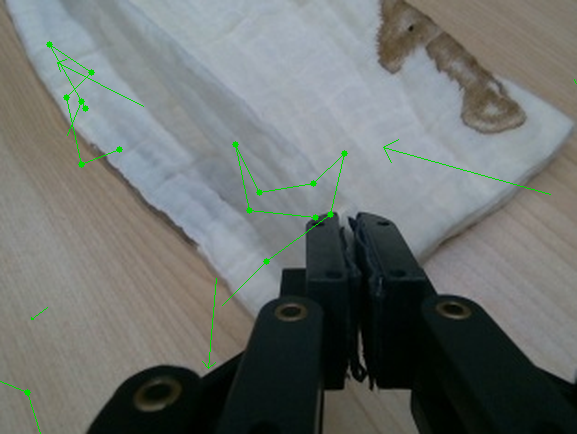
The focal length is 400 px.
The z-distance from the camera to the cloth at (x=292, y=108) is 15.9 cm.
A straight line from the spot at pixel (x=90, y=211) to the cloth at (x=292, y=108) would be 8.4 cm long.
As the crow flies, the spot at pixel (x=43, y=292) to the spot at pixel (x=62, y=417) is 4.0 cm.
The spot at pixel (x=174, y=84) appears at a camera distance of 17.0 cm.
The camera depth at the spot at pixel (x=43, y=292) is 13.4 cm.
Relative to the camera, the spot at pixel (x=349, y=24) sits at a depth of 17.7 cm.
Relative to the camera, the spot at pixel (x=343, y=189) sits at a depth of 13.5 cm.
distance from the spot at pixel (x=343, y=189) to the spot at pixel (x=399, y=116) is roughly 4.4 cm
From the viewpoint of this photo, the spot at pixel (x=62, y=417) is 11.7 cm away.
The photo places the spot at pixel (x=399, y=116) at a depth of 15.6 cm.
